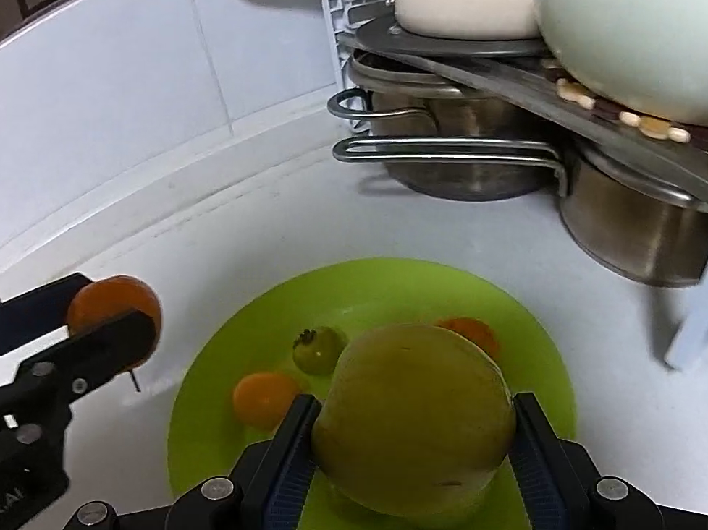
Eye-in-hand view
Q1. Width across the green apple at 413,429, please. Reply in plain English.
A1. Approximately 4.4cm.

Q2. Estimate, in the real 3D scene, the distance from the green apple at 413,429 to the small green fruit at 319,350. Reply in plain English.
A2. approx 15.7cm

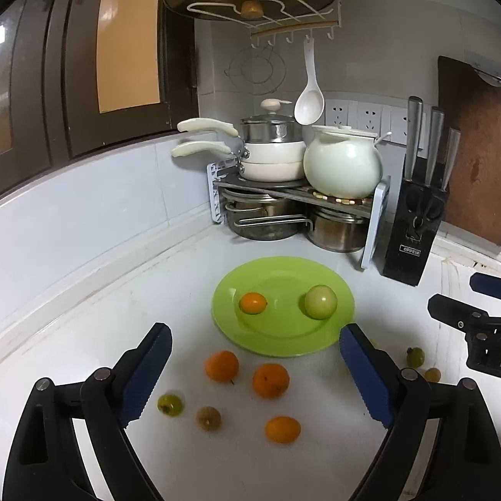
Q3. Width across the pale green apple at 321,301, please. Reply in plain English.
A3. Approximately 5.0cm.

Q4. Estimate, in the real 3D scene, the distance from the green plate at 283,308 to the white tabletop at 94,337. Reply in plain English.
A4. approx 31.7cm

